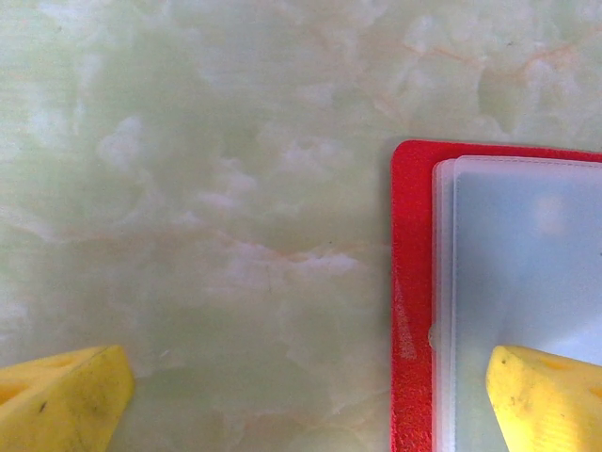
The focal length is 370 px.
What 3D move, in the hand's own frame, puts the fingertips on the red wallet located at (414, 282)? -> 3.0 cm to the right, 0.8 cm up, 1.5 cm forward
